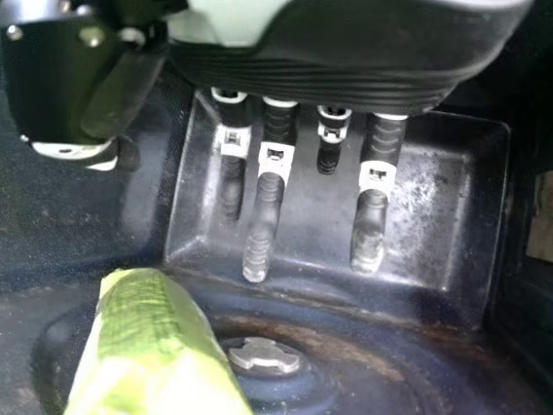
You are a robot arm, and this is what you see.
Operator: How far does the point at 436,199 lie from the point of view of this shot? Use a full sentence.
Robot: Relative to the camera, the point at 436,199 sits at a depth of 29.3cm.
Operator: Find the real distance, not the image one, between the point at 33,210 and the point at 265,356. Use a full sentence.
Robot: distance from the point at 33,210 to the point at 265,356 is roughly 17.0cm
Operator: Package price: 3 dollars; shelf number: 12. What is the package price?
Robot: The package price is 3 dollars.
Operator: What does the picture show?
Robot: It shows a robot's black and white jointed fingers reaching down into a dark, worn basin, with a yellow-green package near the bottom.
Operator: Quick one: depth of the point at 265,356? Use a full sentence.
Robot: In this image, the depth of the point at 265,356 is roughly 17.2cm.
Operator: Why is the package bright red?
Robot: The package isn't red; it is yellow-green.
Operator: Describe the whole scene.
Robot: Black and white jointed robot fingers hang down from a dark, ribbed hand over a rectangular recess. Below them is a shiny dark surface with brownish stains and a grey metal piece in a round area. A crinkled yellow-green package sits at the lower left.
